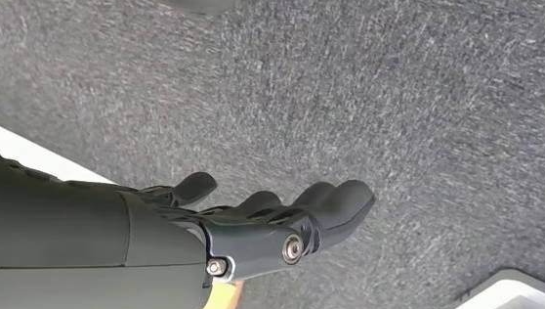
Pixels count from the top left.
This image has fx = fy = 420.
Query: Give the depth of the spot at [392, 194] relative to the camera. No need to be exact.
Result: Roughly 103 cm
Query: Where along the depth axis is the spot at [366, 267], counting from the camera? No need to be exact.
Result: Roughly 130 cm
Query: Along the viewing direction, how far away is the spot at [47, 71]? No need to be exact.
Result: Roughly 119 cm
Query: Please give distance of the spot at [542, 137] from the spot at [232, 135]. No need to be exact.
Result: Roughly 67 cm
Query: What depth would a depth sensor at the camera report for the spot at [542, 137]? No need to be exact.
Result: Roughly 78 cm
Query: What's the range from the camera to the spot at [232, 135]? No need to be exact.
Result: Roughly 109 cm
Query: Which is at a greater distance from the camera, the spot at [418, 260] or the spot at [286, 67]?
Result: The spot at [418, 260]
Query: What is the Euclidean distance between the spot at [366, 267] and the spot at [47, 71]? No need to be exact.
Result: Roughly 112 cm
